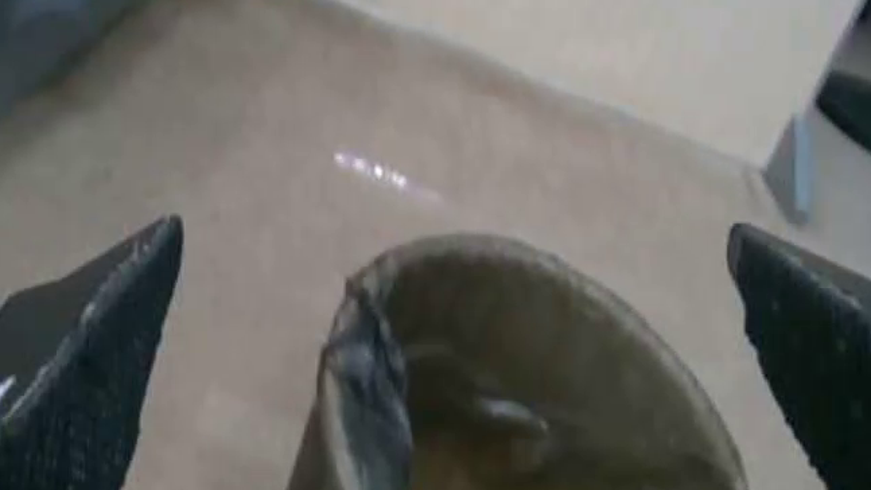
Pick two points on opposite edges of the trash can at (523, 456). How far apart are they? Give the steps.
True span: about 25.4 cm
Opposite edges: (297, 454), (740, 458)
Apparent span = sqrt((740 - 297)^2 + (458 - 454)^2) = 443 px
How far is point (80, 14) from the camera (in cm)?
90.0
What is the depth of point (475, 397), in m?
0.50
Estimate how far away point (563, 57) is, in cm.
127.8
